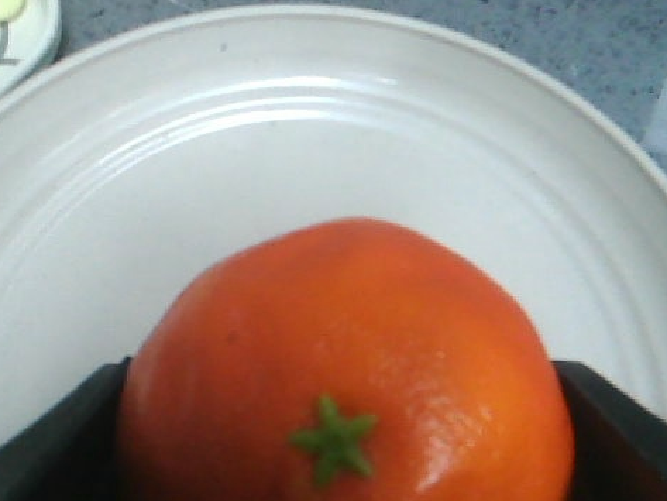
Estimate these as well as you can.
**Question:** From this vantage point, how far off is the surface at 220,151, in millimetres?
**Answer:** approx. 188 millimetres

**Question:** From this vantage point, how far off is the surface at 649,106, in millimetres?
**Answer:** approx. 211 millimetres

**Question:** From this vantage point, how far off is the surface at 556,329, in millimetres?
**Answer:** approx. 173 millimetres

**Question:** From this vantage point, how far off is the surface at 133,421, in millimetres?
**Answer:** approx. 97 millimetres

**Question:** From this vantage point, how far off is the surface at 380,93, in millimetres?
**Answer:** approx. 194 millimetres

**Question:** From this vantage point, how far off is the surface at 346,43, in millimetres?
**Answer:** approx. 193 millimetres

